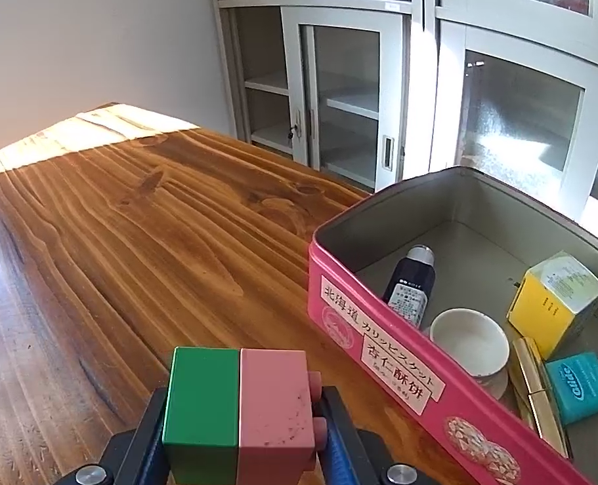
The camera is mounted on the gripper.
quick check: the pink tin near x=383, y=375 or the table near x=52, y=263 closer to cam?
The pink tin
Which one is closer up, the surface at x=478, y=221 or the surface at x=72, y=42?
The surface at x=478, y=221
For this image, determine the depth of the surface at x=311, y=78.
1233 millimeters
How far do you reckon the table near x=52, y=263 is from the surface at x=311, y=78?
1104 millimeters
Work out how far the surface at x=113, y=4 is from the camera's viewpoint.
1064 millimeters
